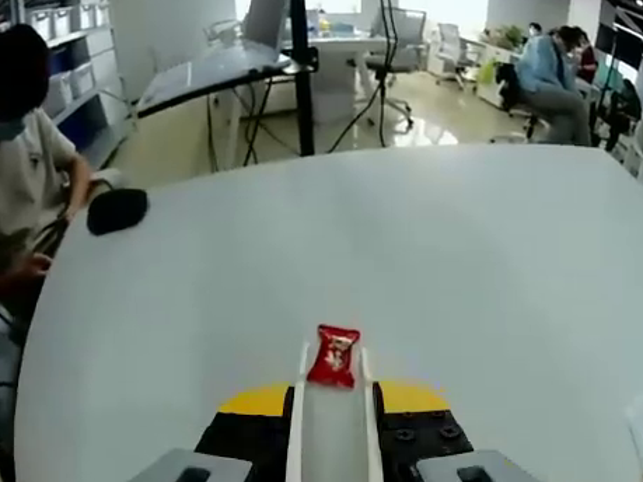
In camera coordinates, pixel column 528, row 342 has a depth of 19.4cm.
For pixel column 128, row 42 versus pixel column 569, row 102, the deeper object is pixel column 128, row 42.
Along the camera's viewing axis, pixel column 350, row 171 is 37.2cm out.
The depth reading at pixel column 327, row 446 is 15.6cm.
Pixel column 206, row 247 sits 28.4cm from the camera.
